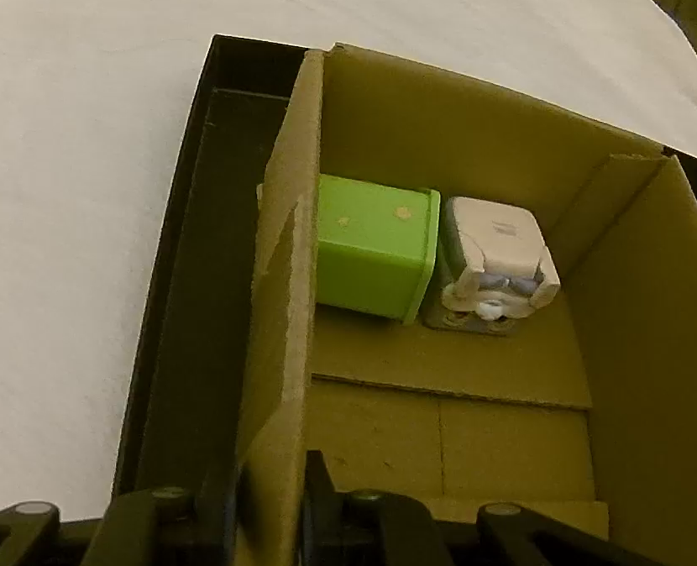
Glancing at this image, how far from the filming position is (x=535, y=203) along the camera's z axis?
0.858ft

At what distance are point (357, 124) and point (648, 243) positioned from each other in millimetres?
132

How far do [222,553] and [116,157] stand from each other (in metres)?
0.235

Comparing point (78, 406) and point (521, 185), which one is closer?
point (78, 406)

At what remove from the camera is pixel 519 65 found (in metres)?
0.421

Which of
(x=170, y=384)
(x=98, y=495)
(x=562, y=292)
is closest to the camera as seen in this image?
(x=98, y=495)

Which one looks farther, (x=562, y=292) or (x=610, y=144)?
(x=562, y=292)

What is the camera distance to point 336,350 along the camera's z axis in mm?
244

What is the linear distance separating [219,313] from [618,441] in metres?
0.175

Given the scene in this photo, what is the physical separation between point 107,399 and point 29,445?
34 mm

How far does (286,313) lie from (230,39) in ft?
0.719

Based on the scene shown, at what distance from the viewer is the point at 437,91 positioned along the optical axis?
0.221 metres

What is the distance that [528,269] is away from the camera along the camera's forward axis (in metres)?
0.243

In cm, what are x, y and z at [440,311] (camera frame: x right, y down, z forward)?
(3.7, 1.1, 25.3)

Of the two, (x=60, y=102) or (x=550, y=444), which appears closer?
(x=550, y=444)

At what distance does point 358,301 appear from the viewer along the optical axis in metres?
0.235

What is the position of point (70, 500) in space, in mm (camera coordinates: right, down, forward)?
(-96, 76, 194)

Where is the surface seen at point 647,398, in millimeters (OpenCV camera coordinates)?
(121, 44, 229)

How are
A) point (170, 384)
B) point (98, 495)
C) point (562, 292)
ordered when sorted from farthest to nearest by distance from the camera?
point (562, 292) > point (170, 384) > point (98, 495)

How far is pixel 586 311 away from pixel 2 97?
31.3 cm

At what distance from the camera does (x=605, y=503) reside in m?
0.238

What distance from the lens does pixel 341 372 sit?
24.0 centimetres

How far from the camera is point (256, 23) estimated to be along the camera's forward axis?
37.2 cm
